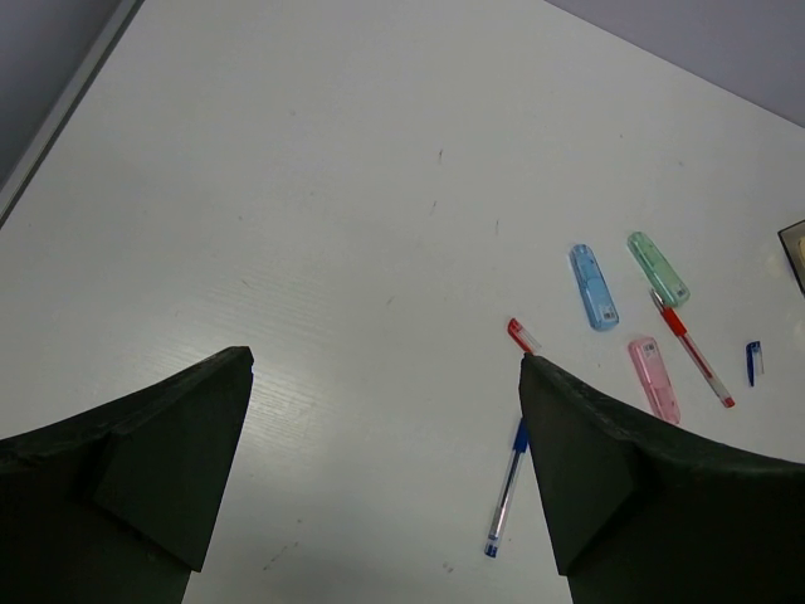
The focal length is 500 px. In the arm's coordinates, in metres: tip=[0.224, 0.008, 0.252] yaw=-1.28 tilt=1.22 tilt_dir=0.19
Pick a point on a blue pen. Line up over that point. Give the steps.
Blue pen: pixel (501, 522)
Spot straight below the gripper: (304, 428)
Gap right in the picture ~ 0.159 m
Gap up in the picture ~ -0.068 m
Picture right, in the arm's axes = (cos(yaw), sin(yaw)) = (cos(-1.28), sin(-1.28)) = (0.287, -0.958)
Picture up, in the arm's axes = (-sin(yaw), cos(yaw)) = (0.958, 0.287)
Move = gap right * picture right + gap up * picture up = 0.159 * (0.287, -0.958) + (-0.068) * (0.958, 0.287) = (-0.020, -0.172) m
Target = tip + move = (0.224, 0.008) + (-0.020, -0.172) = (0.204, -0.164) m
Distance to move = sqrt((-0.020)**2 + (-0.172)**2) = 0.173 m
Lined up to begin with (within 0.02 m)? 0.173 >= 0.02, so no
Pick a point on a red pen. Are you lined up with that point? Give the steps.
Red pen: pixel (667, 311)
Spot straight below the gripper: (304, 428)
Gap right in the picture ~ 0.346 m
Gap up in the picture ~ 0.123 m
Picture right, in the arm's axes = (cos(yaw), sin(yaw)) = (cos(-1.28), sin(-1.28)) = (0.287, -0.958)
Picture up, in the arm's axes = (-sin(yaw), cos(yaw)) = (0.958, 0.287)
Move = gap right * picture right + gap up * picture up = 0.346 * (0.287, -0.958) + 0.123 * (0.958, 0.287) = (0.217, -0.296) m
Target = tip + move = (0.224, 0.008) + (0.217, -0.296) = (0.441, -0.288) m
Distance to move = sqrt(0.217**2 + (-0.296)**2) = 0.367 m
Lined up (within 0.02 m)? 0.367 >= 0.02, so no
